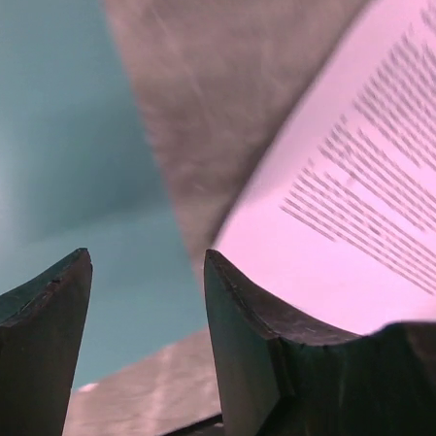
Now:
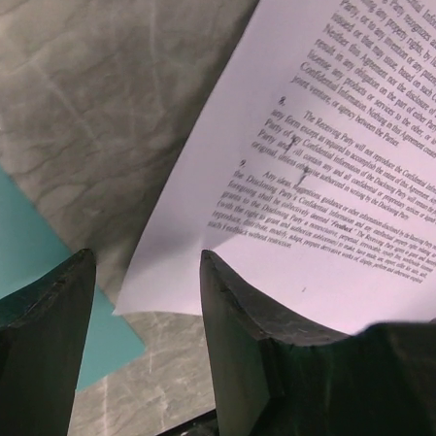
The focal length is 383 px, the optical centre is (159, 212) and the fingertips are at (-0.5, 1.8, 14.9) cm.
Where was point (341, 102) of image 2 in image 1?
[381, 125]
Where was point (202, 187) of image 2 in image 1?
[278, 177]
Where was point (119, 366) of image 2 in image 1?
[182, 337]
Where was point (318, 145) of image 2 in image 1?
[363, 156]
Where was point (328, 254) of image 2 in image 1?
[362, 254]
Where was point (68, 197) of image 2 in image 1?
[185, 171]
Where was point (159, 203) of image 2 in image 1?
[245, 188]
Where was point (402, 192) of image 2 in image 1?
[421, 207]
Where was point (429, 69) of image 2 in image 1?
out of view
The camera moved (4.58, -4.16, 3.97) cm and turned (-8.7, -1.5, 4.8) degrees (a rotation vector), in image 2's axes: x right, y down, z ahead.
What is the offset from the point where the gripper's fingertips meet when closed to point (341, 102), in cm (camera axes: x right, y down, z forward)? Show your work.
Match in image 1: (381, 125)
Lens distortion: small
Corrected for the turn = (381, 125) rotated by (8.7, 1.5, -4.8) degrees = (396, 39)
Shift in y = 39 - 102 = -63 px
Pixels from centre = 39 - 212 = -173 px
Depth = (focal length · move down - pixels from centre · move ahead) / shift = (383 · (-4.16) - (-173) · 3.97) / (-63) = (-1593.28 - (-686.81)) / (-63) = -906.47 / (-63) = 14.4 cm
Right of the camera = (x - centre x) · depth / focal length = (341 - 159) · 14.4 / 383 = 6.8 cm
Down from the camera = (y - centre y) · depth / focal length = (102 - 212) · 14.4 / 383 = -4.1 cm
From the fingertips = (right, down, depth) - fingertips = (6.8, -4.1, 14.4) - (-0.5, 1.8, 14.9) = (7.3, -5.9, -0.5) cm
Would the fingertips close on that exact spot? no
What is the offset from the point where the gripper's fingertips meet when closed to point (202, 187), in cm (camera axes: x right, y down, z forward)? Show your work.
Match in image 1: (278, 177)
Lens distortion: small
Corrected for the turn = (278, 177) rotated by (8.7, 1.5, -4.8) degrees = (287, 106)
Shift in x = 287 - 202 = 85 px
Pixels from centre = 287 - 159 = 128 px
Depth = (focal length · move right - pixels from centre · move ahead) / shift = (383 · 4.58 - 128 · 3.97) / 85 = (1754.14 - 508.16) / 85 = 1245.98 / 85 = 14.7 cm
Right of the camera = (x - centre x) · depth / focal length = (202 - 159) · 14.7 / 383 = 1.7 cm
Down from the camera = (y - centre y) · depth / focal length = (187 - 212) · 14.7 / 383 = -1.0 cm
From the fingertips = (right, down, depth) - fingertips = (1.7, -1.0, 14.7) - (-0.5, 1.8, 14.9) = (2.2, -2.8, -0.2) cm
Would the fingertips close on that exact spot? no
